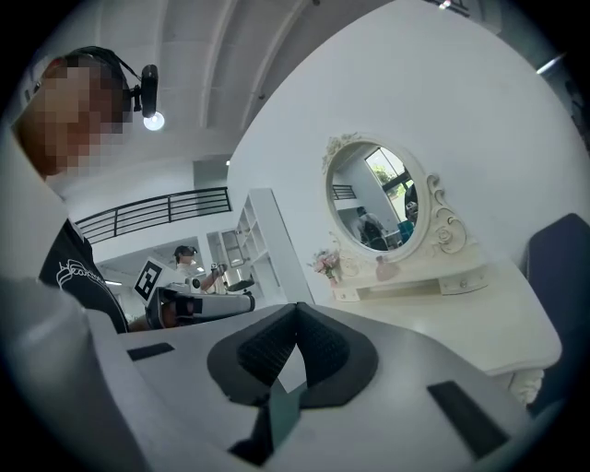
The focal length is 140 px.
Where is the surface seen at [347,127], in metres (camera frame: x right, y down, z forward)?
(0.267, -0.556, 0.599)

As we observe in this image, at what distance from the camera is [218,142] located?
3710mm

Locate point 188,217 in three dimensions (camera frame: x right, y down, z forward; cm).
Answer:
(-236.7, -38.8, 264.5)

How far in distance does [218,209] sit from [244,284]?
6.547 ft

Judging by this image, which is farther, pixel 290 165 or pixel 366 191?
pixel 290 165

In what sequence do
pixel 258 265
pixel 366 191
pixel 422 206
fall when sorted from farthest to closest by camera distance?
pixel 258 265 > pixel 366 191 > pixel 422 206

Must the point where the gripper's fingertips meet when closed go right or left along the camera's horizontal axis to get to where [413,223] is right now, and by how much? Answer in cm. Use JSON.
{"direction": "right", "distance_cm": 51.5}

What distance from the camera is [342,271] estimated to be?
0.83 meters

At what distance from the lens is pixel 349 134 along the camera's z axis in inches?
23.21

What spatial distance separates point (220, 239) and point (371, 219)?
1870mm

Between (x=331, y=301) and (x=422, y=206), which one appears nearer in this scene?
(x=422, y=206)

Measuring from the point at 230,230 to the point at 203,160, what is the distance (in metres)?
3.28

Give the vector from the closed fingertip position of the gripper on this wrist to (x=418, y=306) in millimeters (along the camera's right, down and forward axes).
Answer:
(450, 206, 266)

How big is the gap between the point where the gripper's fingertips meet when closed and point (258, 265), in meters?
1.65

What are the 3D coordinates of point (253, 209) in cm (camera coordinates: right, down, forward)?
(-38.7, -23.2, 126.1)

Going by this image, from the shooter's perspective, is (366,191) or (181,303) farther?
(366,191)

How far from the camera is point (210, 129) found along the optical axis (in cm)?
363.8

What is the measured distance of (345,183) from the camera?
29.43 inches

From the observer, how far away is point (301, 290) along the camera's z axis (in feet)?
3.94

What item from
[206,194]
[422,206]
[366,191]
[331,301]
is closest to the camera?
[422,206]

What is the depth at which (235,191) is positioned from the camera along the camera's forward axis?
2565mm

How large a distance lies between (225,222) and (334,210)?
271.1cm

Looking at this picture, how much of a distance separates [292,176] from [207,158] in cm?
407.6

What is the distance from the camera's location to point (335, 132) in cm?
66.5

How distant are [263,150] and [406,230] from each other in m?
1.52

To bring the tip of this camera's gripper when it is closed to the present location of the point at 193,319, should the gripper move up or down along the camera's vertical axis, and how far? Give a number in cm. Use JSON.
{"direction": "down", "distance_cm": 5.6}

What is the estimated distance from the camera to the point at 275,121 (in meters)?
1.11
